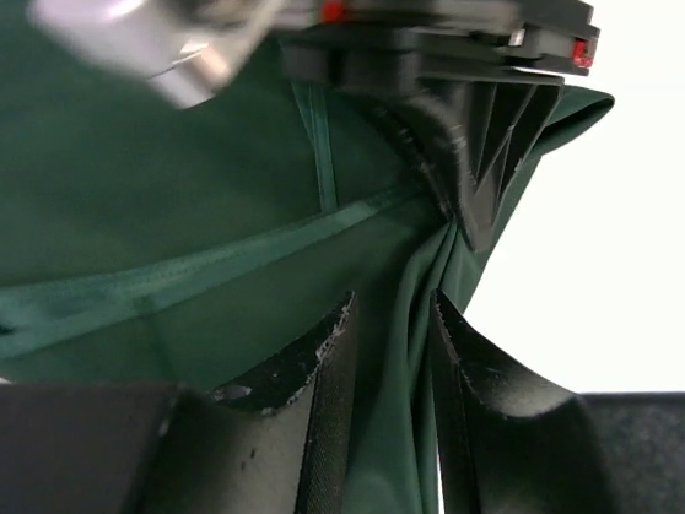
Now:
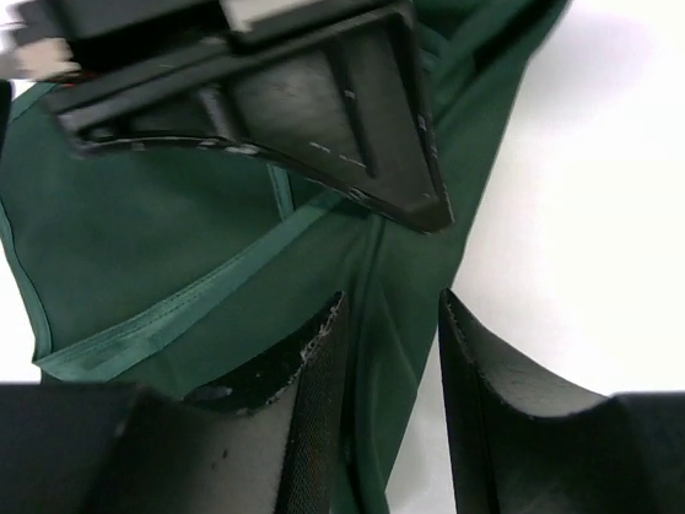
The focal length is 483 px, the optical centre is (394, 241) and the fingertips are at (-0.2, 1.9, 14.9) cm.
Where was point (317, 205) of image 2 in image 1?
[371, 204]
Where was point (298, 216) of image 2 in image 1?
[355, 210]
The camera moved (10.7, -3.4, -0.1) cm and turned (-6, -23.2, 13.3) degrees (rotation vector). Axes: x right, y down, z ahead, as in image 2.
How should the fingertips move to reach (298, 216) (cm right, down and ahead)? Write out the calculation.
In image 1: (355, 210)
Lens distortion: small
Without the rotation = (355, 210) rotated by (6, 23.2, -13.3) degrees = (542, 142)
Shift in x = 542 - 298 = 244 px
Pixels from centre = 542 - 394 = 148 px
Depth = (focal length * move right - pixels from centre * move ahead) / shift = (483 * 10.7 - 148 * (-0.1)) / 244 = (5168.1 - (-14.8)) / 244 = 5182.9 / 244 = 21.2 cm
Right of the camera = (x - centre x) * depth / focal length = (298 - 394) * 21.2 / 483 = -4.2 cm
Down from the camera = (y - centre y) * depth / focal length = (216 - 241) * 21.2 / 483 = -1.1 cm
Offset = (right, down, depth) - fingertips = (-4.2, -1.1, 21.2) - (-0.2, 1.9, 14.9) = (-4.0, -3.0, 6.3) cm
Would the fingertips close on that exact spot? no
